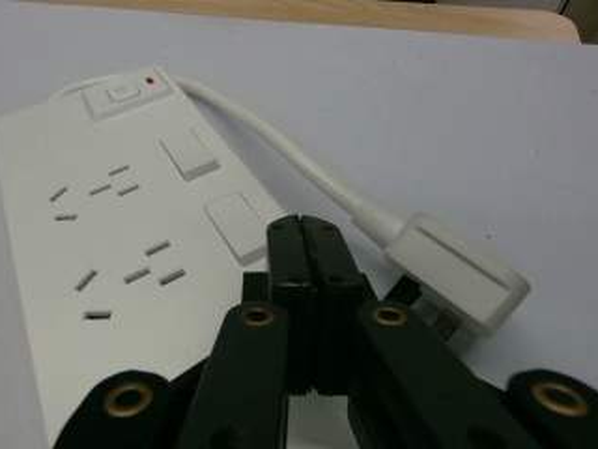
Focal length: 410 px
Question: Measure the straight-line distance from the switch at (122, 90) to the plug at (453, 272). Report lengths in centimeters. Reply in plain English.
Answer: About 16.0 centimeters.

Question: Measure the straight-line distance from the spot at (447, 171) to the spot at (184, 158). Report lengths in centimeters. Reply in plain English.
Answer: About 11.3 centimeters.

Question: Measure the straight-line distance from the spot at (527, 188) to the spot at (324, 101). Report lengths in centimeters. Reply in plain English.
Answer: About 10.4 centimeters.

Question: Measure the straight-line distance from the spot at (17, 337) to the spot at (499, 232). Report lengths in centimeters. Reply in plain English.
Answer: About 17.9 centimeters.

